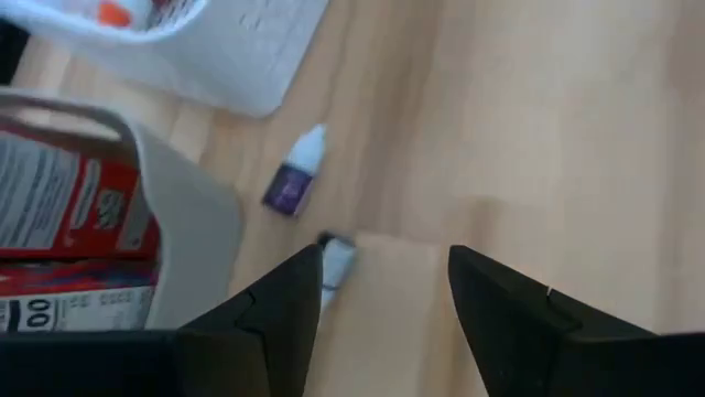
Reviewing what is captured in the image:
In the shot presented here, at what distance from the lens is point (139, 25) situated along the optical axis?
0.22 meters

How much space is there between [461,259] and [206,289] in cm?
11.0

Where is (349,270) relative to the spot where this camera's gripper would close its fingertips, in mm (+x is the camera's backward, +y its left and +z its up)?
(-63, 13, -14)

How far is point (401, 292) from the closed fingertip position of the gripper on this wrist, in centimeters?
6.3

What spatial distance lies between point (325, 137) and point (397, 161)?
4.0 centimetres

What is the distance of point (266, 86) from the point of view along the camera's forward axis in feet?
0.57

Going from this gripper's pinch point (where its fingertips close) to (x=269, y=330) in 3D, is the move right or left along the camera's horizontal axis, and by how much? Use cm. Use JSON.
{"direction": "left", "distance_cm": 2.5}

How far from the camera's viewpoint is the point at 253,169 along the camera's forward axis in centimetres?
19.2

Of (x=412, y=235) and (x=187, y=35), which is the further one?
(x=412, y=235)

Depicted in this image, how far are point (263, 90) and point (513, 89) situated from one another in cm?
12.4

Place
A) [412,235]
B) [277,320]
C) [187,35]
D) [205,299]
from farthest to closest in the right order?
[412,235], [205,299], [187,35], [277,320]

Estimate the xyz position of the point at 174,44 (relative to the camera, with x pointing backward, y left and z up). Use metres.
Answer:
(-0.129, 0.066, 0.057)

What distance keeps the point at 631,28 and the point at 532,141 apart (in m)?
0.07

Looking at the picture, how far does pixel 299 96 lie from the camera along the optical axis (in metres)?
0.20

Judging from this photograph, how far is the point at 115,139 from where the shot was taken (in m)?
0.15

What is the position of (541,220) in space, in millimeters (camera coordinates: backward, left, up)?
(-163, -85, -8)

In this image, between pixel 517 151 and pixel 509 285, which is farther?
pixel 517 151

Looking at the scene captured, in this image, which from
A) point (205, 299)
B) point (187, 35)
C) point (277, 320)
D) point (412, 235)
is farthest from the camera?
point (412, 235)

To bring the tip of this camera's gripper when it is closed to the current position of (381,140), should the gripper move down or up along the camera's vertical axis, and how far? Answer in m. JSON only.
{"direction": "up", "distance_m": 0.050}

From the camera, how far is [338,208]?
180 mm

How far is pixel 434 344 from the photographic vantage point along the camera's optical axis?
16.0cm

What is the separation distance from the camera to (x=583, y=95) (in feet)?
0.56

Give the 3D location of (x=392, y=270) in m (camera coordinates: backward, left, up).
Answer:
(-0.170, -0.018, -0.033)

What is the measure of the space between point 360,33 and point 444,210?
10.8cm

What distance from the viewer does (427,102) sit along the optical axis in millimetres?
183

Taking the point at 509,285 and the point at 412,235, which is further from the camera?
the point at 412,235
